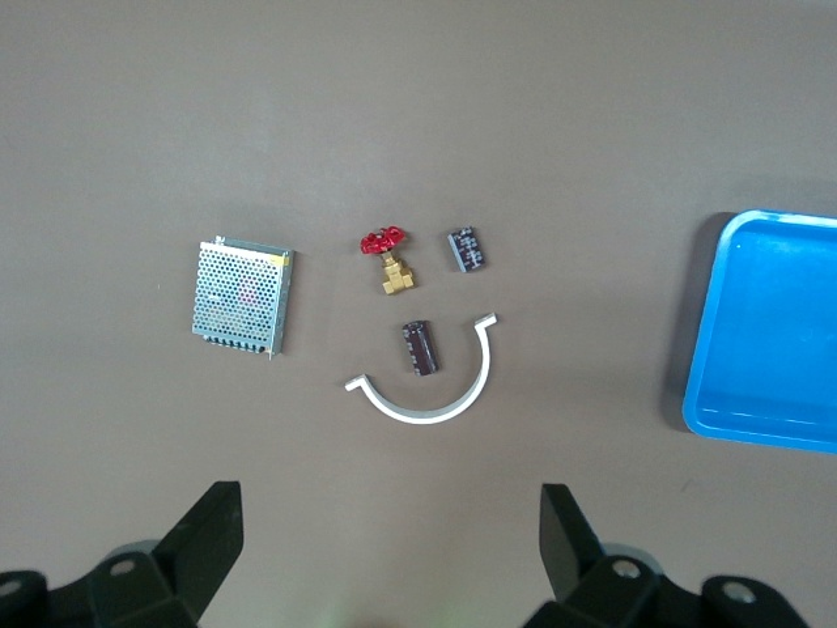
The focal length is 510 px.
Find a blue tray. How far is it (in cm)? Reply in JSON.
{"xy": [763, 378], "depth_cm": 60.5}
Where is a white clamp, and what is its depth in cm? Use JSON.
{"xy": [420, 418], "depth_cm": 62.4}
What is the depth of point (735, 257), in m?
0.582
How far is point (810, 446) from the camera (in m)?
0.585
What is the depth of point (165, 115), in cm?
59.5
